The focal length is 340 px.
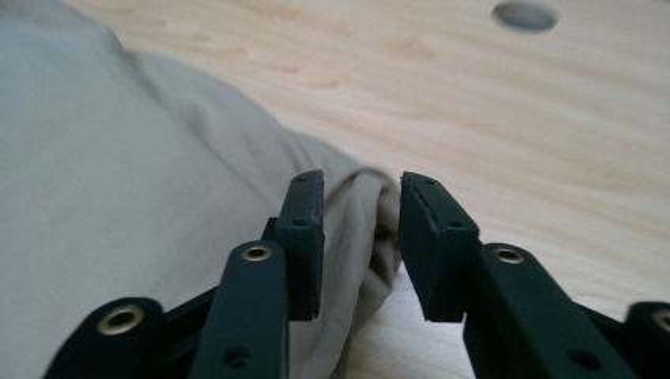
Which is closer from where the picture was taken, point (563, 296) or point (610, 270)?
point (563, 296)

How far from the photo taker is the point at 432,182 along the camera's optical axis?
0.096 metres

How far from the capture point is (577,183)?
183 mm

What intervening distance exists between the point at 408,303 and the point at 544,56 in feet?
0.704

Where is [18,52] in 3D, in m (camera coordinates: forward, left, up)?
(0.255, 0.236, 0.102)

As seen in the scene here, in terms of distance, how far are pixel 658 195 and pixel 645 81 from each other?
100 mm

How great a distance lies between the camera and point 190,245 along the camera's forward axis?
0.165 meters

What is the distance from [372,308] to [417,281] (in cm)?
6.2

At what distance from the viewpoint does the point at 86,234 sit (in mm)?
172

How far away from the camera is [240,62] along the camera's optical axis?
0.252 meters

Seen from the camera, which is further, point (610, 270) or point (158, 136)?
point (158, 136)

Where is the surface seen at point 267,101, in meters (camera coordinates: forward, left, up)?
(0.226, 0.044, 0.058)

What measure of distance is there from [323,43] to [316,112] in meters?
0.077

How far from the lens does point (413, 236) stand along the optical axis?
92 millimetres

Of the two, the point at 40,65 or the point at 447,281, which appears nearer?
the point at 447,281

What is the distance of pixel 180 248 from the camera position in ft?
0.540

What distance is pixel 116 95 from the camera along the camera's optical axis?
0.227 meters
